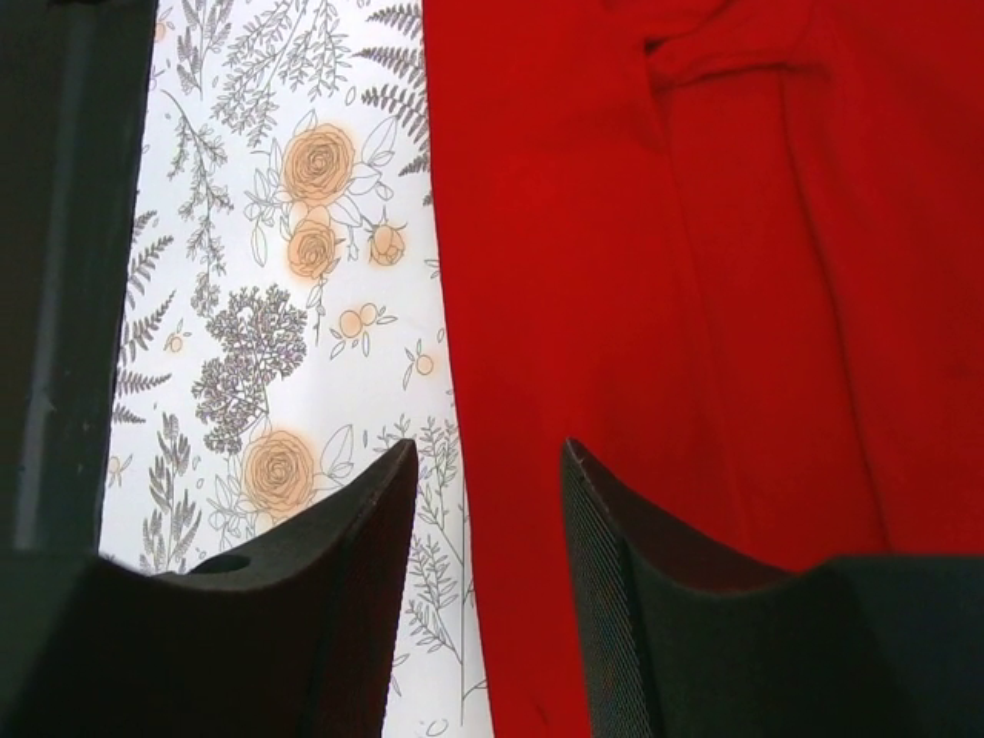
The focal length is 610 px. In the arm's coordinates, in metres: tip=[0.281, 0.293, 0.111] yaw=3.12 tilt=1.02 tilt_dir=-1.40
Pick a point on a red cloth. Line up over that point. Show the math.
Red cloth: at (712, 223)
Where the gripper would land: (559, 450)
Error right in the image: about 0.059 m
Error up in the image: about 0.084 m
Image right, in the arm's axes = (cos(yaw), sin(yaw)) = (cos(3.12), sin(3.12)) = (-1.000, 0.022)
Image up, in the arm's axes = (-sin(yaw), cos(yaw)) = (-0.022, -1.000)
Move = error right * image right + error up * image up = 0.059 * (-1.000, 0.022) + 0.084 * (-0.022, -1.000) = (-0.061, -0.083) m
Target = tip + move = (0.281, 0.293) + (-0.061, -0.083) = (0.220, 0.210) m
Distance to move = sqrt((-0.061)^2 + (-0.083)^2) = 0.103 m
Lined up already (within 0.02 m)? 0.103 >= 0.02, so no
